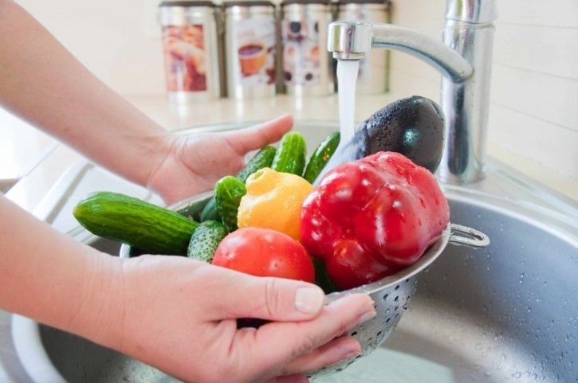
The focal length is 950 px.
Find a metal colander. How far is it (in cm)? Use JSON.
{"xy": [381, 291], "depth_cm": 66.6}
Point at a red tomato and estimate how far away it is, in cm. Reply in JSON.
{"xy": [265, 255], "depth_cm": 68.9}
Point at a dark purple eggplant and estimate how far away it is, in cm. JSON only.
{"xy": [399, 134], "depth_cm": 81.5}
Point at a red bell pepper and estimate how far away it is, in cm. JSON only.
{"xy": [372, 218], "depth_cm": 68.1}
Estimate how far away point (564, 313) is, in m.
0.840
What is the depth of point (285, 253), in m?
0.691
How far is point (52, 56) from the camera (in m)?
0.968
